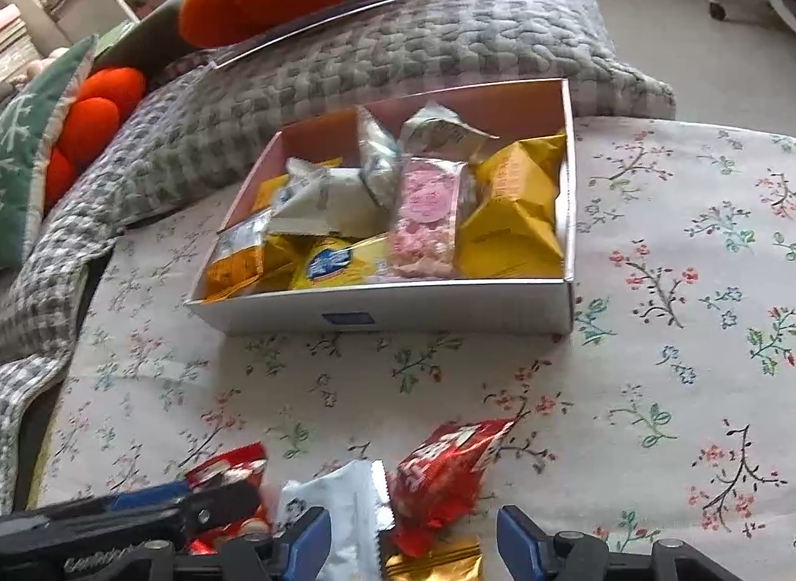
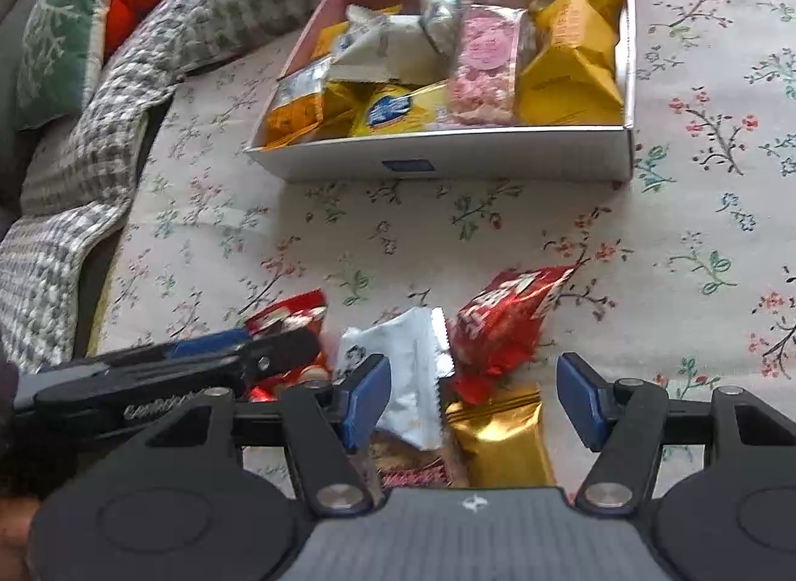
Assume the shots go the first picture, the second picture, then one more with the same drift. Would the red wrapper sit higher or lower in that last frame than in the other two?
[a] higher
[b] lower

a

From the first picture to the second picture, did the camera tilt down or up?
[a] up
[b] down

b

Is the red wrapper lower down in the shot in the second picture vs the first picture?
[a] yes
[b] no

b

